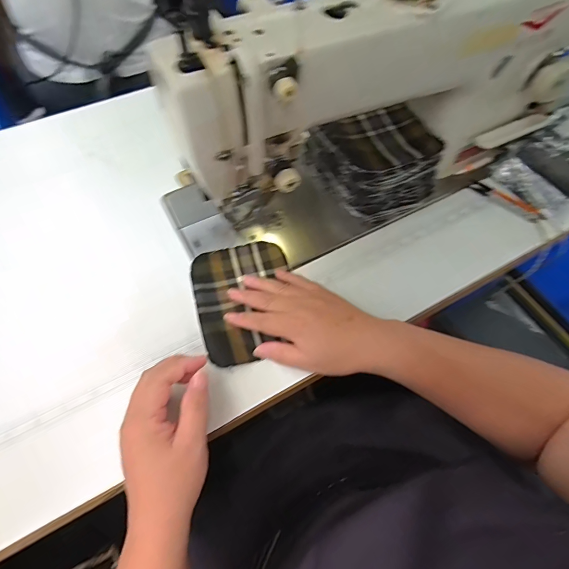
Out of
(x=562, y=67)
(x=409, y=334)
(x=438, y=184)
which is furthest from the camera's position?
(x=438, y=184)

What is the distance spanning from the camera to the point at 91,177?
492 mm

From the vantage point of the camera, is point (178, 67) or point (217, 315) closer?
point (178, 67)

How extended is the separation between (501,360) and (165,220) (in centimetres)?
40.6

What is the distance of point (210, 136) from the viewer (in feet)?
0.959

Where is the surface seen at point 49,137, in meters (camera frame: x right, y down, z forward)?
(-0.343, -0.215, 0.528)

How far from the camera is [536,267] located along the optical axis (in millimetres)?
459

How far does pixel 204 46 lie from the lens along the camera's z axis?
0.870ft

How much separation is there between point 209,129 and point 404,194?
259mm

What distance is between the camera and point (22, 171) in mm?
498

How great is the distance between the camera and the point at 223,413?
34.5 centimetres

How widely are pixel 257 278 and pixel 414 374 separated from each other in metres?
0.194

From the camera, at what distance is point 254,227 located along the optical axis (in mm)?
458

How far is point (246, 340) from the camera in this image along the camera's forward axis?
39.0cm

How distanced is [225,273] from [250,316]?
2.91 inches

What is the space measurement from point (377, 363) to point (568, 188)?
0.341m

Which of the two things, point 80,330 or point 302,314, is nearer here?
point 302,314

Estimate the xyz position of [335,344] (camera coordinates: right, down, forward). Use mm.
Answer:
(49, 58, 349)

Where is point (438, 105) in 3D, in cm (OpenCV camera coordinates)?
(18.2, -21.2, 42.9)

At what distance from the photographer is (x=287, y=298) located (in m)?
0.383

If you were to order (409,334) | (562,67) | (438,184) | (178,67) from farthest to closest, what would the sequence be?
(438,184) → (562,67) → (409,334) → (178,67)

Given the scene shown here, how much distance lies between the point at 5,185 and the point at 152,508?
457 mm
